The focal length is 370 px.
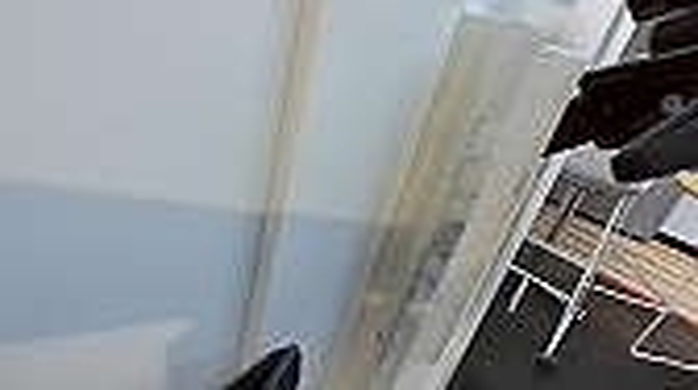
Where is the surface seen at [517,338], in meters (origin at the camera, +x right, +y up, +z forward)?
(0.798, -0.615, 1.718)

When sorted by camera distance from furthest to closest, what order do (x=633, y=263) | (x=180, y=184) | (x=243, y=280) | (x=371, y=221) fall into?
(x=633, y=263) > (x=371, y=221) > (x=243, y=280) > (x=180, y=184)

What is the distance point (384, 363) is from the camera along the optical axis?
182 mm

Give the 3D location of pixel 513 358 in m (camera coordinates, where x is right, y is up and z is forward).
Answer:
(0.726, -0.663, 1.599)

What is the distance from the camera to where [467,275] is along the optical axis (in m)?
0.227

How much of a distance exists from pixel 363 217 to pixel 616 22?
37.0 cm

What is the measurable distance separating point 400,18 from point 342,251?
0.087 metres

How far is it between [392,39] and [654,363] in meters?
2.328

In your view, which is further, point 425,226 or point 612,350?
point 612,350

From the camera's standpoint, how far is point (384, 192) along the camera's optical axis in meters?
0.154

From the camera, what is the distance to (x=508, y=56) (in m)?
0.121

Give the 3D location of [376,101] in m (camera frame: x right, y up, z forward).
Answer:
(0.010, 0.034, 0.123)

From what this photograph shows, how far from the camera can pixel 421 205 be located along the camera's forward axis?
0.509 ft

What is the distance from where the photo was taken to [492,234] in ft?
0.701

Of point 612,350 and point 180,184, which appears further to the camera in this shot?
point 612,350

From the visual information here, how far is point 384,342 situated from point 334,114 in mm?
117

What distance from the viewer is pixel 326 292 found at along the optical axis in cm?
15.8

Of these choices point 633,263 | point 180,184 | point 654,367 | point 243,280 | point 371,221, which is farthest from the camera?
point 633,263

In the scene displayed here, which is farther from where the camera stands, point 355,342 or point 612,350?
point 612,350

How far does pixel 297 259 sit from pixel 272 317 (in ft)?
0.084

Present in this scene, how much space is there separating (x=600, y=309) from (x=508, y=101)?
97.20 inches

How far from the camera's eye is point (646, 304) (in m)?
2.211

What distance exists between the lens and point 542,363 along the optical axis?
1609mm
